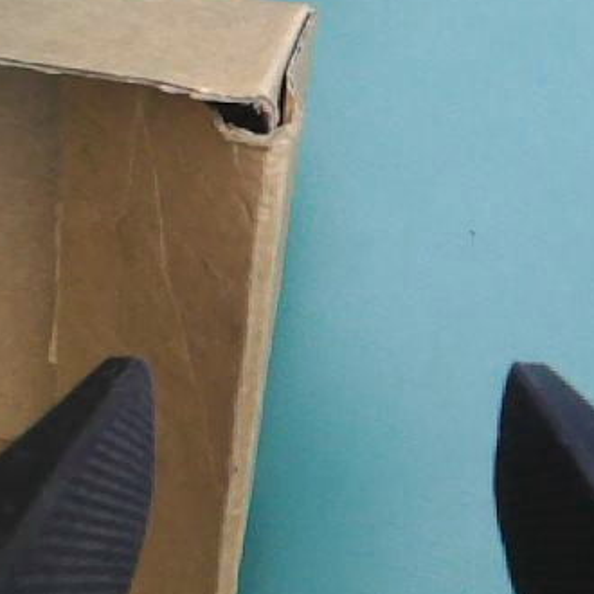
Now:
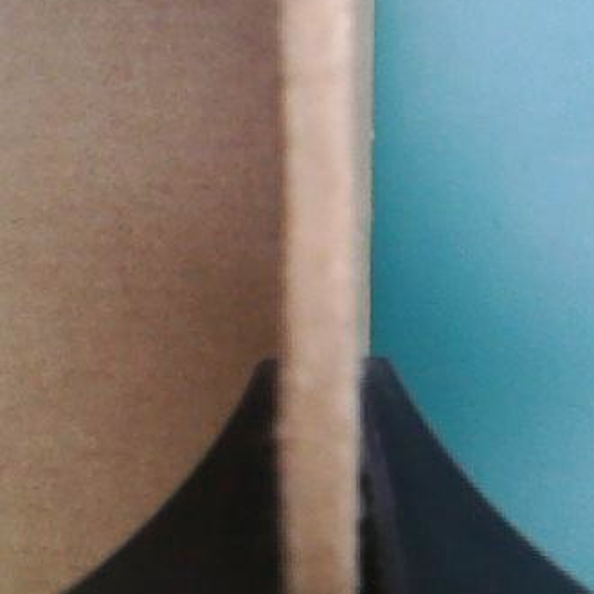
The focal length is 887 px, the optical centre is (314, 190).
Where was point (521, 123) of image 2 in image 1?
[319, 258]
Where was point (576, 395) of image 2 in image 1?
[349, 406]
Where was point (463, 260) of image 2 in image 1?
[289, 331]
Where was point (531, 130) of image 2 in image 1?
[325, 262]
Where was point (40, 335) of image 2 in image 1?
[54, 364]
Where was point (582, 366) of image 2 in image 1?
[351, 389]
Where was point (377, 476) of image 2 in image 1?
on the gripper
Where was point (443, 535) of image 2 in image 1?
on the gripper
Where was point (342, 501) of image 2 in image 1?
moved
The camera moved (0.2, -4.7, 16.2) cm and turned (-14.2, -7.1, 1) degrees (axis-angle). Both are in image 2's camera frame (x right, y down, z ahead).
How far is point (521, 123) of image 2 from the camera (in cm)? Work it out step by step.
In image 1: (319, 258)
Lens distortion: small
Without the rotation = (319, 258) rotated by (14.2, 7.1, -1) degrees = (430, 35)
Parallax in x = 430 - 521 = -91 px
Pixels from centre = 430 - 314 = 116 px
Depth = (focal length · move right - pixels from centre · move ahead) / parallax = (887 · 0.2 - 116 · 16.2) / (-91) = (177.4 - 1879.2) / (-91) = -1701.8 / (-91) = 18.7 cm
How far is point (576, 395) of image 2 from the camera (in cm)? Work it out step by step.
In image 1: (349, 406)
Lens distortion: small
Without the rotation = (349, 406) rotated by (14.2, 7.1, -1) degrees = (460, 181)
Parallax in y = 181 - 395 = -214 px
Pixels from centre = 181 - 190 = -9 px
Depth = (focal length · move down - pixels from centre · move ahead) / parallax = (887 · (-4.7) - (-9) · 16.2) / (-214) = (-4168.9 - (-145.8)) / (-214) = -4023.1 / (-214) = 18.8 cm
